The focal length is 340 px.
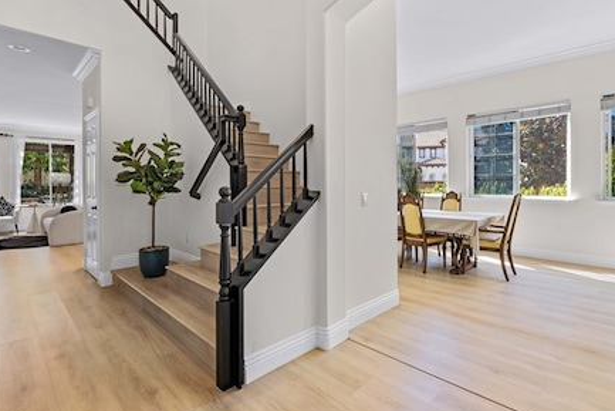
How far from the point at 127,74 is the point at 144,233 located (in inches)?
79.3

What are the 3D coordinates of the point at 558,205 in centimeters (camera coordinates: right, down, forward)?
(388, -2, 511)

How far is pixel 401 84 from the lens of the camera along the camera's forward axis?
6.55 metres

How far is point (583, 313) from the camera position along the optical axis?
3142 millimetres

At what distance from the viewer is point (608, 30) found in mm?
4046

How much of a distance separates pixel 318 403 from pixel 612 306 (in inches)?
126

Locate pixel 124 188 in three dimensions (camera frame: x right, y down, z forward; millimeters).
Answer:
(-2273, -232, 4390)

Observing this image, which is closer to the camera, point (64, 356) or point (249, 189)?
point (249, 189)

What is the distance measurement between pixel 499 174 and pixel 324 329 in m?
4.83

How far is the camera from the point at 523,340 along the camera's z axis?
2667mm

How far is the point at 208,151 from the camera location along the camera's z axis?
4.34 metres

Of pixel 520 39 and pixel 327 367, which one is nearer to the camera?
pixel 327 367

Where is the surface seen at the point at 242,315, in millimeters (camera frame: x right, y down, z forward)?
(-387, 651, 2128)

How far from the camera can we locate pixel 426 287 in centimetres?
402

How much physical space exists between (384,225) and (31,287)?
4.13 metres

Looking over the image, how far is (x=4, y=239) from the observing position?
7.87 m

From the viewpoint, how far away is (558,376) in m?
2.18

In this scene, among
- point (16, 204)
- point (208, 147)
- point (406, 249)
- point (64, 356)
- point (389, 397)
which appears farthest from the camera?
point (16, 204)

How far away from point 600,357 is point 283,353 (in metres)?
2.22

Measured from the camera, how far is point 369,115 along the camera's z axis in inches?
119

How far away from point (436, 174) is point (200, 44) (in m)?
4.87

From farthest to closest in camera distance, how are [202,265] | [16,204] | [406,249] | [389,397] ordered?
[16,204] > [406,249] > [202,265] > [389,397]

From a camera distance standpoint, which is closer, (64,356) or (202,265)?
(64,356)
